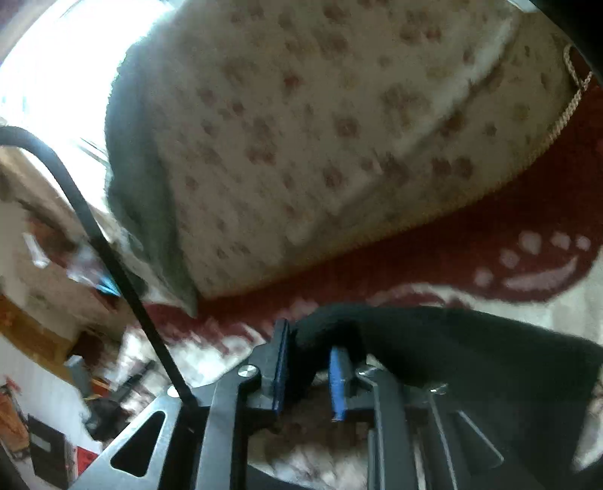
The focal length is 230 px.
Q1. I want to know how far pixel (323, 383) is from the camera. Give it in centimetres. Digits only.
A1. 19.4

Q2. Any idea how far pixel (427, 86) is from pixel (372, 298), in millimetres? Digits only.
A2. 228

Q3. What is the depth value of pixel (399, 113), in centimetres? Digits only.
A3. 18.0

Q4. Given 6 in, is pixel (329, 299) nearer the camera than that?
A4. no

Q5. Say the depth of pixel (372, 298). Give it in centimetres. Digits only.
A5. 22.8

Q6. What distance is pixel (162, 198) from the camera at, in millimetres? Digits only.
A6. 426

